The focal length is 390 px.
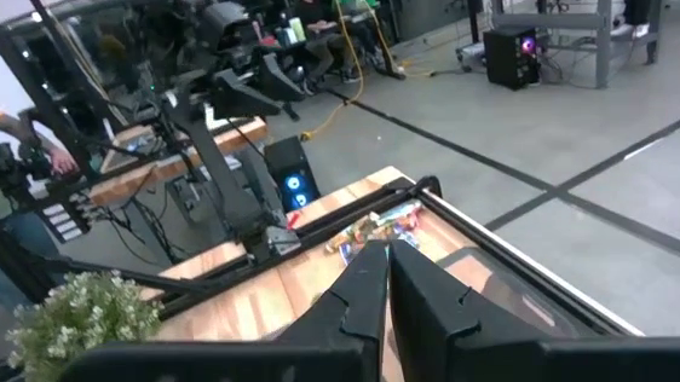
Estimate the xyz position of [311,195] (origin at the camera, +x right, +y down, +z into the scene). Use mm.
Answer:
(-162, 25, 2317)

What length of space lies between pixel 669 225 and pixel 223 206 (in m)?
1.93

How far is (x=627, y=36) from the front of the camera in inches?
121.67

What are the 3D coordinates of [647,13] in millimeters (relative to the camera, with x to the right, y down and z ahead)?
(2525, -1452, 3113)

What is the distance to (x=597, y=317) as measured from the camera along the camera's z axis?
0.52 m

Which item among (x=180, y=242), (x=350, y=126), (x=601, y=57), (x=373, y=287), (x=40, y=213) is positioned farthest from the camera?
(x=350, y=126)

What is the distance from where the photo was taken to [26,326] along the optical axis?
57.1 centimetres

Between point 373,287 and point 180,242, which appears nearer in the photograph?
point 373,287

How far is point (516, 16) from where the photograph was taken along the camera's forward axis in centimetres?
342.5

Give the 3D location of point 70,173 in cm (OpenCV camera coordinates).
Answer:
(-120.1, -7.8, 180.6)

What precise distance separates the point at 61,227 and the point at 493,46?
11.327 ft

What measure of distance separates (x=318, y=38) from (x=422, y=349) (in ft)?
15.63

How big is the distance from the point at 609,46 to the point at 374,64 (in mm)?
2892

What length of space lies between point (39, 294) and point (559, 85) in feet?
12.09

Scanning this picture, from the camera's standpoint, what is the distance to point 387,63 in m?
4.98

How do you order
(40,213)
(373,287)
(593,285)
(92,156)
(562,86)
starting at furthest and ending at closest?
(562,86), (92,156), (40,213), (593,285), (373,287)

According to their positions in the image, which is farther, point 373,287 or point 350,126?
point 350,126

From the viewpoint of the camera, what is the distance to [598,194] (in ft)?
6.54

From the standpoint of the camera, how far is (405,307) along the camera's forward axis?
85 millimetres

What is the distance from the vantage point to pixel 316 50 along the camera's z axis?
15.437 feet

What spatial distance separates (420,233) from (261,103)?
1.505ft

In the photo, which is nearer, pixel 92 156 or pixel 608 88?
pixel 92 156

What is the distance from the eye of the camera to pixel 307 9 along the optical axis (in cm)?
456.6
